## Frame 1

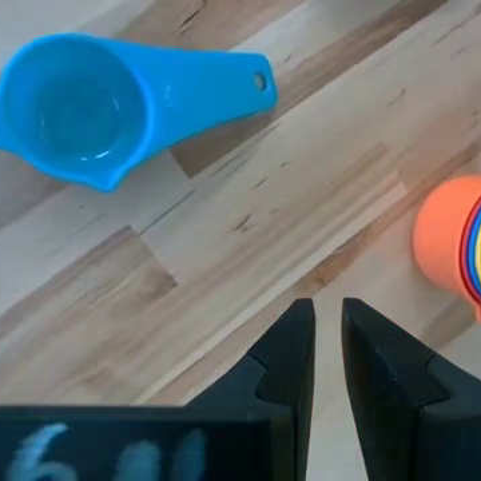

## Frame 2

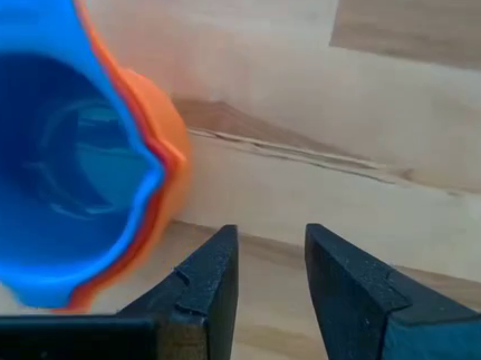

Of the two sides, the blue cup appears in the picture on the left.
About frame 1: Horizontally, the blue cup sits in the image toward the left.
